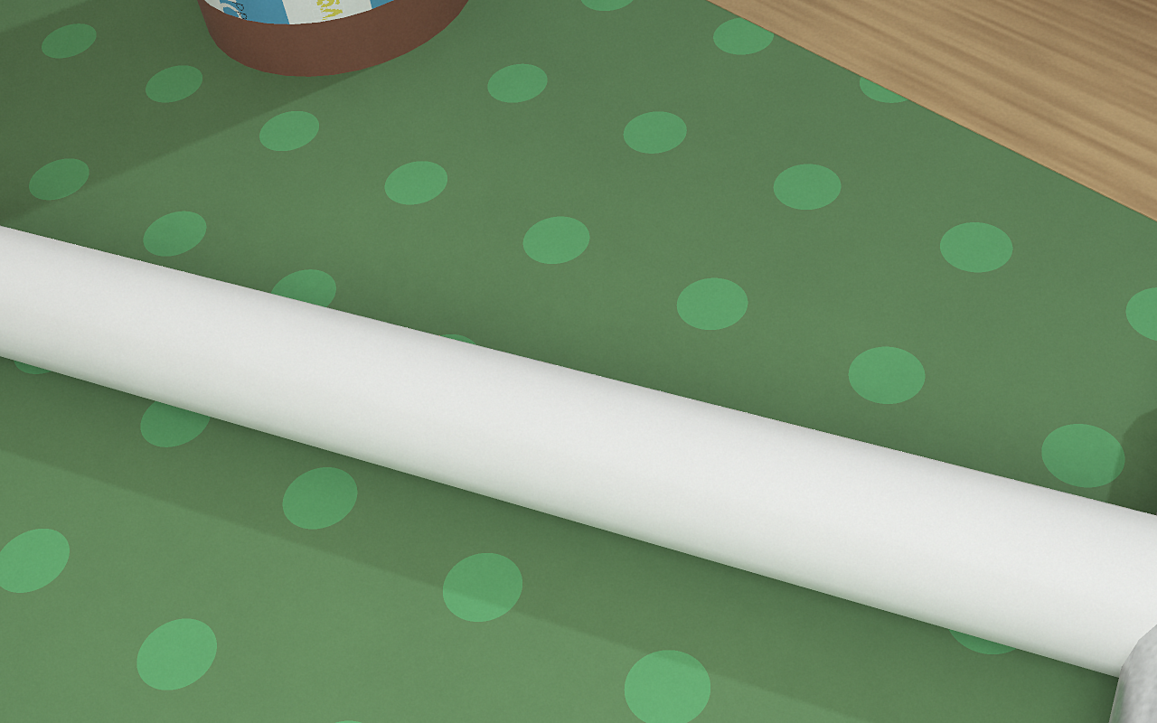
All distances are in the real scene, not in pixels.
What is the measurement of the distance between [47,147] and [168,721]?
0.519ft

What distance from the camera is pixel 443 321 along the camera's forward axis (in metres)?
0.301

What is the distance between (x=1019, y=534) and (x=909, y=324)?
7.0 cm

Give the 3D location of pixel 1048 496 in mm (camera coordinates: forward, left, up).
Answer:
(229, -70, -20)

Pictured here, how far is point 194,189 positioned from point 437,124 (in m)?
0.055

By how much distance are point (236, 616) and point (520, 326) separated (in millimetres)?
78

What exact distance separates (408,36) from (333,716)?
0.172 metres

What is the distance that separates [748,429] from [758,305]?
56 mm

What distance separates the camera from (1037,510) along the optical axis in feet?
0.743

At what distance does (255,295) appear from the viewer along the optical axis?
27.8 cm

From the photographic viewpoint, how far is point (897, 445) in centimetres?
26.9

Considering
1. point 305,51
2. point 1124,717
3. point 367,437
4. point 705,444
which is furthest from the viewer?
point 305,51

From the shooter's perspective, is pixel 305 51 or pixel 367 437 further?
pixel 305 51

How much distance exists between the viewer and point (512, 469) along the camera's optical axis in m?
0.252

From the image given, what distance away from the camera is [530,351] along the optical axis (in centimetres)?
29.3

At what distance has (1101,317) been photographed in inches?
11.10

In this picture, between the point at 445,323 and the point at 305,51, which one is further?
the point at 305,51

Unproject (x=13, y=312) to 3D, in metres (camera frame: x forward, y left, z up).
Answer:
(0.286, 0.105, 0.009)

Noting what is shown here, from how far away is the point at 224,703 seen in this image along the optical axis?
9.86 inches

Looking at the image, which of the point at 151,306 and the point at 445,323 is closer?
the point at 151,306

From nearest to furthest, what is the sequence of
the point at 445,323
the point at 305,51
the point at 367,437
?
1. the point at 367,437
2. the point at 445,323
3. the point at 305,51

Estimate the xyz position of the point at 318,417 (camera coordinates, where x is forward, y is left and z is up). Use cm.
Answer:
(26.5, 4.5, -1.0)

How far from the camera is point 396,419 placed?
25.9 cm
